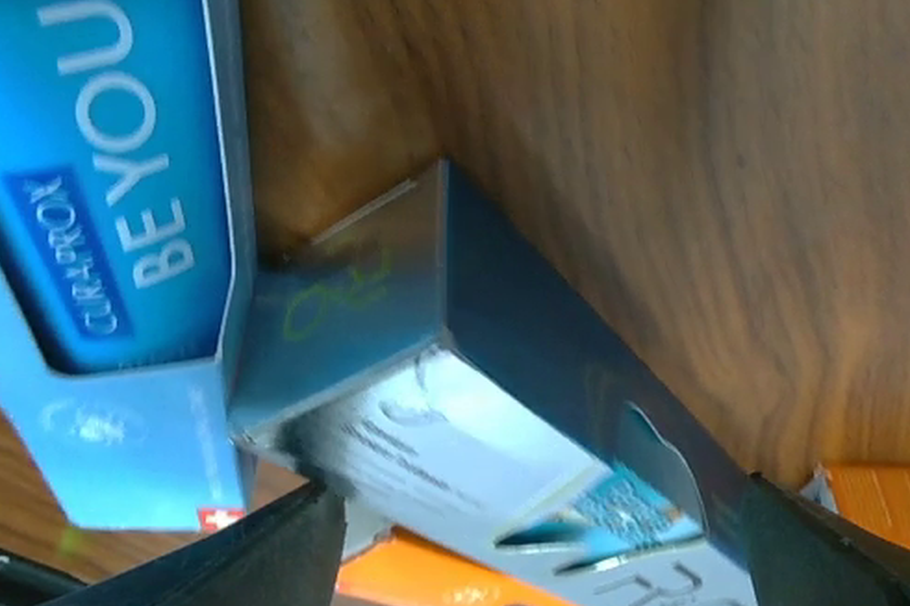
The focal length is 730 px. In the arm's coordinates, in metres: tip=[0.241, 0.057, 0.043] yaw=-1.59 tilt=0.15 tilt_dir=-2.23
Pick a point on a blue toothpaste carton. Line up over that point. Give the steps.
Blue toothpaste carton: pixel (97, 265)
Spot straight below the gripper: (539, 477)
Gap right in the image ≈ -0.062 m
Gap up in the image ≈ 0.058 m
Image right, in the arm's axes = (cos(yaw), sin(yaw)) = (cos(-1.59), sin(-1.59)) = (-0.019, -1.000)
Image up, in the arm's axes = (-sin(yaw), cos(yaw)) = (1.000, -0.019)
Move = gap right × image right + gap up × image up = -0.062 × (-0.019, -1.000) + 0.058 × (1.000, -0.019) = (0.059, 0.061) m
New position = tip + move = (0.241, 0.057) + (0.059, 0.061) = (0.300, 0.118) m
Length of the move = √(0.059² + 0.061²) = 0.085 m
Lined up already (within 0.02 m)? 0.085 ≥ 0.02, so no
